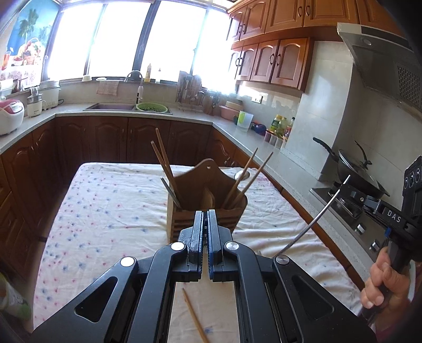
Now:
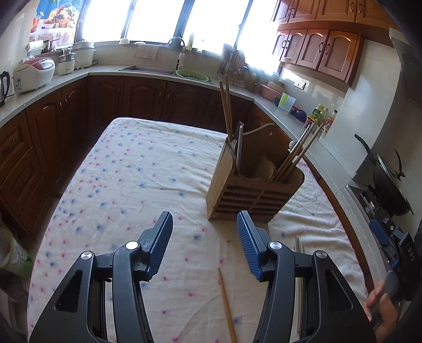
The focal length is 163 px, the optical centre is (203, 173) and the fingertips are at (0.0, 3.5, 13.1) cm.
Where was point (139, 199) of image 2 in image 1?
[109, 239]
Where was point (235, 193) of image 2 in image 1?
[185, 224]
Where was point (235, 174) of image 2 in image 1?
[179, 210]
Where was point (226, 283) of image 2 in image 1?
[191, 300]
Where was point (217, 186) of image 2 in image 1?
[169, 221]
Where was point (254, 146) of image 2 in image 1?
[194, 182]
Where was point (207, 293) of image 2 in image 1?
[175, 309]
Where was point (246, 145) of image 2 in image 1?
[186, 183]
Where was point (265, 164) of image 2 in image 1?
[207, 196]
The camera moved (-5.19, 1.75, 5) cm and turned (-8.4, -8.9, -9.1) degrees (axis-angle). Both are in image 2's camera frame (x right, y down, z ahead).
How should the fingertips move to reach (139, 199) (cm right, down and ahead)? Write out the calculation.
In image 1: (109, 239)
Lens distortion: too large to triangulate
Depth ≈ 28.9 cm
Right of the camera ≈ -12.1 cm
Down from the camera ≈ 5.0 cm
From the fingertips = (right, down, depth) − fingertips = (-12.1, 5.0, 28.9) − (0.0, 3.5, 13.1) = (-12.1, 1.5, 15.8) cm
Between the fingers? no
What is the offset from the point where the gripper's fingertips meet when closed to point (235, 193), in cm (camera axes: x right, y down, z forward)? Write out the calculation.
In image 1: (185, 224)
Lens distortion: too large to triangulate
Depth ≈ 25.5 cm
Right of the camera ≈ 5.2 cm
Down from the camera ≈ 3.1 cm
From the fingertips = (right, down, depth) − fingertips = (5.2, 3.1, 25.5) − (0.0, 3.5, 13.1) = (5.2, -0.4, 12.4) cm
Between the fingers? no
